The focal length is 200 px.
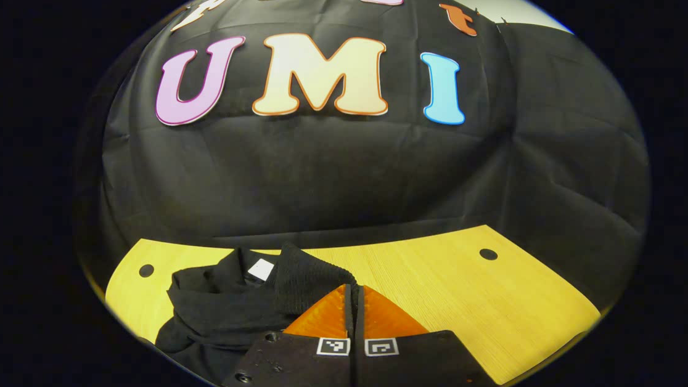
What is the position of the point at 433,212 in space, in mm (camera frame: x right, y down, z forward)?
(303, 76, 609)

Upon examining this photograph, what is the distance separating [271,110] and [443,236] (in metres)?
0.548

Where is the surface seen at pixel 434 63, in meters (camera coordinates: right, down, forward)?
(0.287, -0.493, 0.454)

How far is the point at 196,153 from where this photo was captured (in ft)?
1.248

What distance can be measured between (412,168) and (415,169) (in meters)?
0.010

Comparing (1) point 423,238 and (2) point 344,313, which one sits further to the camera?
(1) point 423,238

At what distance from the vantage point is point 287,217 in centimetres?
48.4

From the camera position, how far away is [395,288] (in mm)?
307

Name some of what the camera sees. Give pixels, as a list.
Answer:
- black garment (222, 308)

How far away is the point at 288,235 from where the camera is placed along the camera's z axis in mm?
501

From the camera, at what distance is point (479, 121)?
1.802ft

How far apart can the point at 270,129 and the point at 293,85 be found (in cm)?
13.2

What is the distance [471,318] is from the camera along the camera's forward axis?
7.90 inches

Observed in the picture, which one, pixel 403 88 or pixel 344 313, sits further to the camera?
pixel 403 88

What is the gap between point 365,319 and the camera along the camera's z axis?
80 millimetres

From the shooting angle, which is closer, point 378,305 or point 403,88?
point 378,305

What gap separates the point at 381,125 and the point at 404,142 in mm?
87

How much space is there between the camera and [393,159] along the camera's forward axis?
0.511 m
